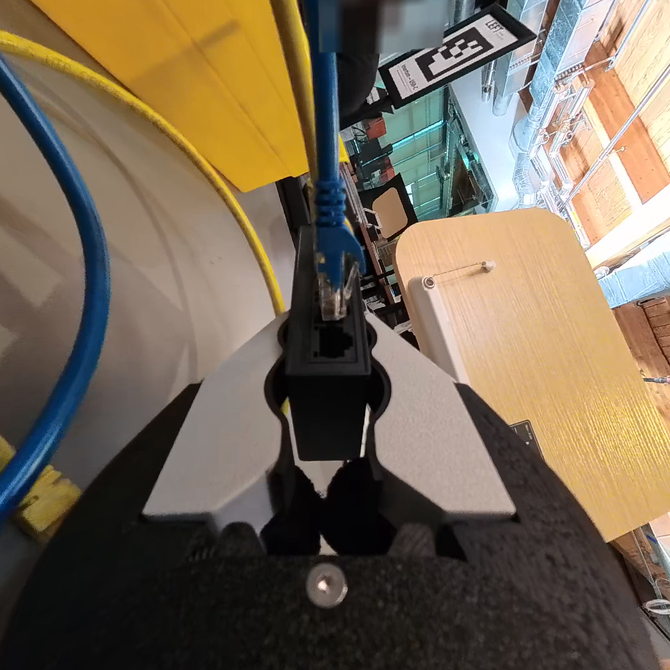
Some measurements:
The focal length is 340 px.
How much distance separates the camera from the point at (534, 497)? Use a full sentence.
In camera coordinates, the point at (534, 497) has a depth of 0.064 m.
Estimate how far from the lens the point at (147, 646) is. Use a full sentence.
Looking through the camera, the point at (147, 646) is about 0.042 m away.
Measured from the camera, is the point at (44, 379) farther than the point at (125, 425)? Return a boolean.
False
Roughly how far is the point at (353, 490) from the point at (44, 379) in the actual scene? Use a full sentence.
Taking depth into account, the point at (353, 490) and the point at (44, 379) are 0.101 m apart.
